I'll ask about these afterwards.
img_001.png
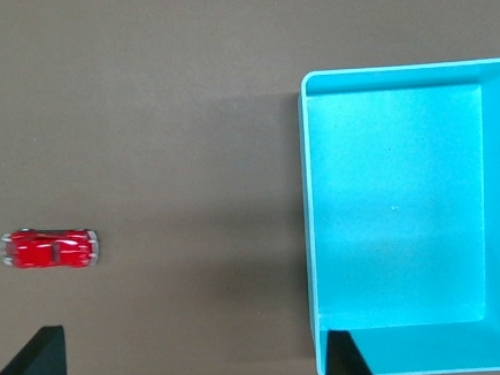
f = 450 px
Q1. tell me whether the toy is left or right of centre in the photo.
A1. Left

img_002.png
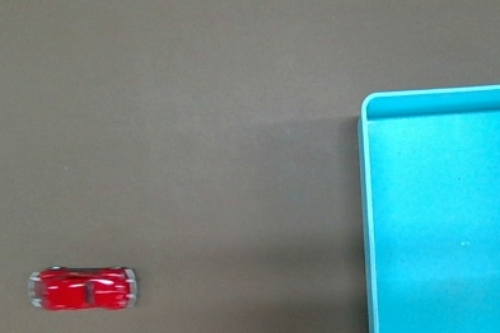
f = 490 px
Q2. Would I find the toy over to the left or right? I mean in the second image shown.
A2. Left

